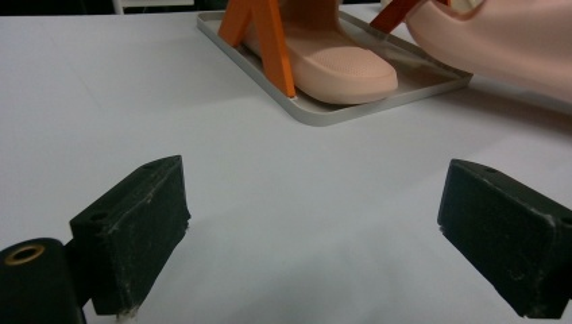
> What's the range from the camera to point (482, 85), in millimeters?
Point (482, 85) lies at roughly 335 mm from the camera.
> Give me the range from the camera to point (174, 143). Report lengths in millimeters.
Point (174, 143) appears at a camera distance of 196 mm.
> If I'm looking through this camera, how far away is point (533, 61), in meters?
From the lens, point (533, 61) is about 0.240 m away.
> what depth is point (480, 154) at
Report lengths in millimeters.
Point (480, 154) is at a depth of 230 mm.
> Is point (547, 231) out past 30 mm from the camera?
yes
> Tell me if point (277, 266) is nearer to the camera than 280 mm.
yes
